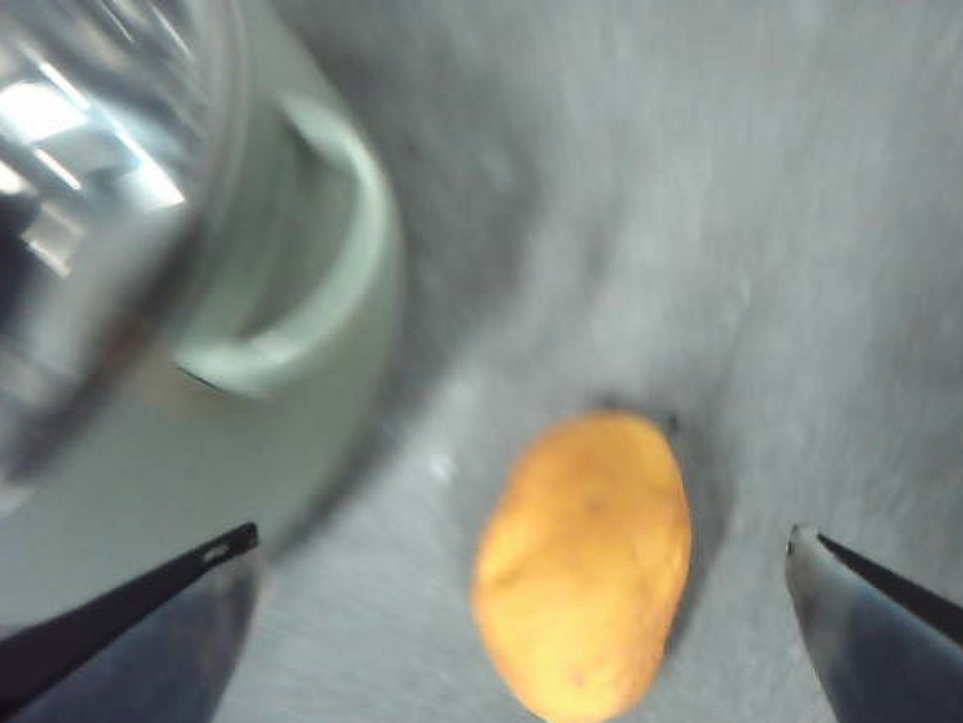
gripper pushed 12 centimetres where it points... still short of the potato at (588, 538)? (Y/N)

N

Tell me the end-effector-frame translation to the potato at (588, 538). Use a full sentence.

The fingertips will meet the potato at (588, 538) after a gripper-frame move of 0.7 inches to the right, 1.8 inches down and 3.0 inches forward.

